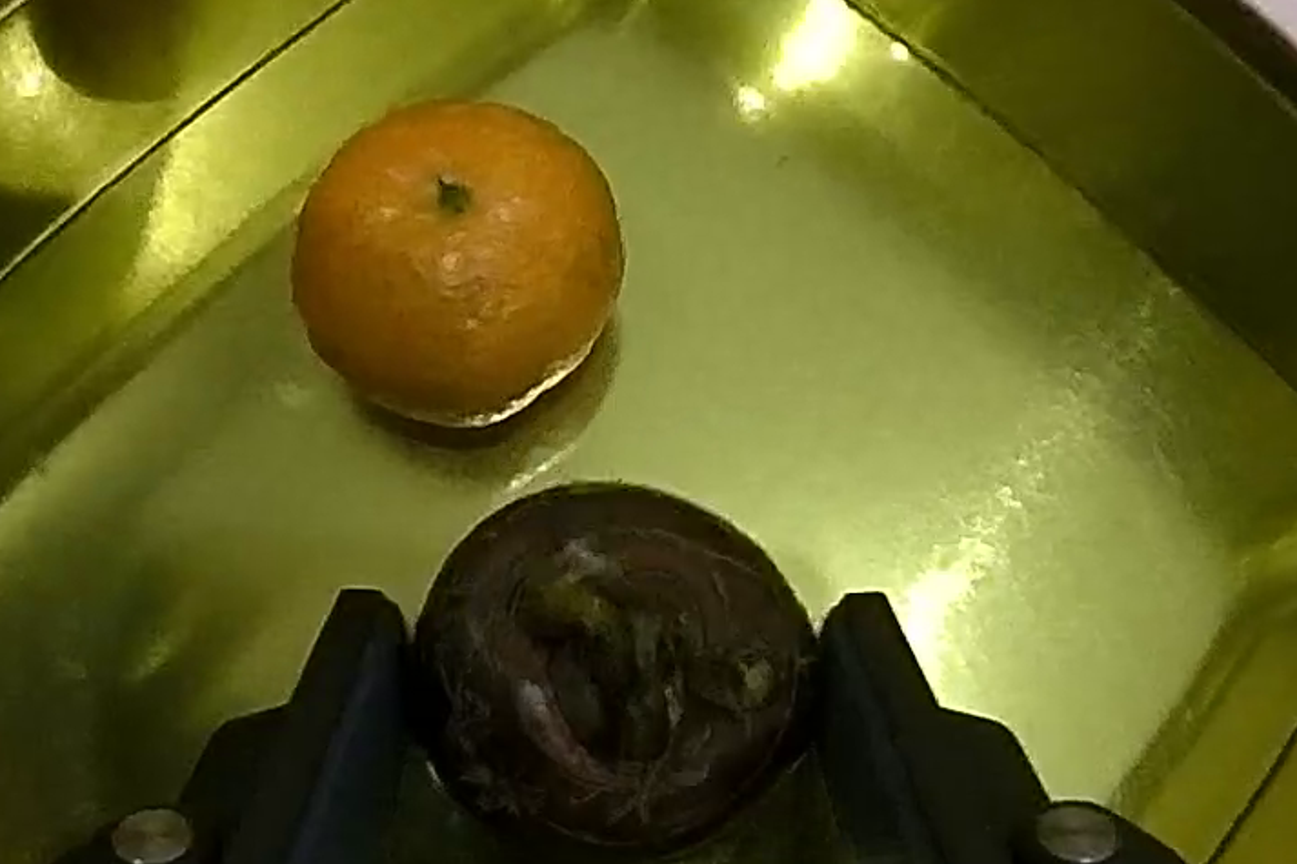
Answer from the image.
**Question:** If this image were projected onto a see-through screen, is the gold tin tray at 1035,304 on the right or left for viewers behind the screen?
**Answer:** left

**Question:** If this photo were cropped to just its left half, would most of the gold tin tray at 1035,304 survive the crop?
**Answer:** no

